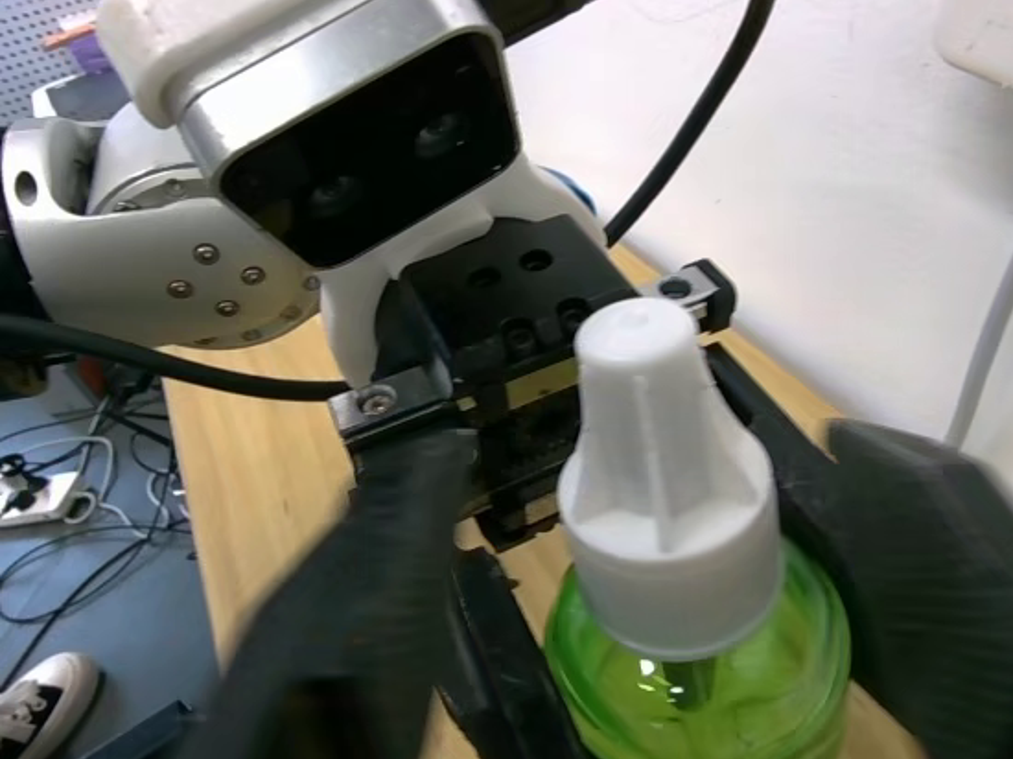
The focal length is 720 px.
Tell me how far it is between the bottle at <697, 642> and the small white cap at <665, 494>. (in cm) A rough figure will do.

2

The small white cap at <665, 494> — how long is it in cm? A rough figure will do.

4

